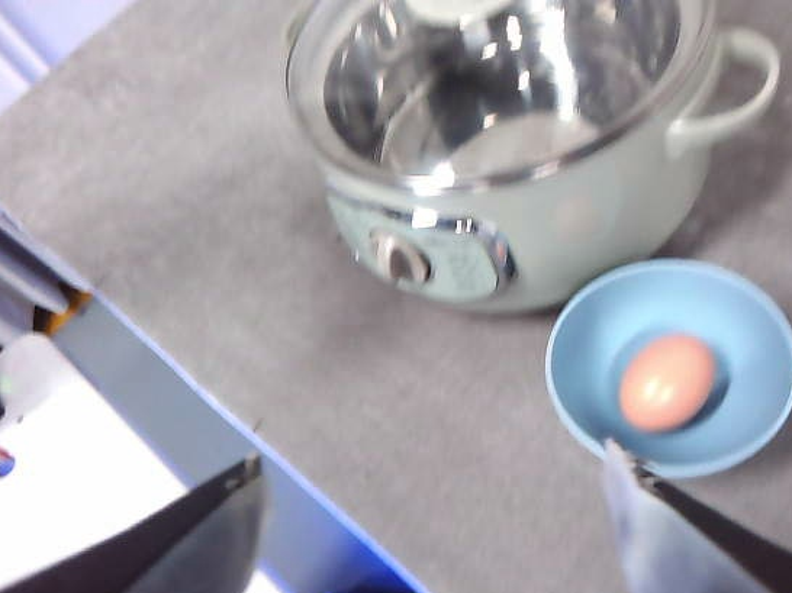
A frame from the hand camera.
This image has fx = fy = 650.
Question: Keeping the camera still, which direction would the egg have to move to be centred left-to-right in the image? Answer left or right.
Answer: left

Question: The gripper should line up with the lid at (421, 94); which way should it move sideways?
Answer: left

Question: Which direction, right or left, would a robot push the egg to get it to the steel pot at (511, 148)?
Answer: left

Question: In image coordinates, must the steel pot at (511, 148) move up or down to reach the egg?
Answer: down

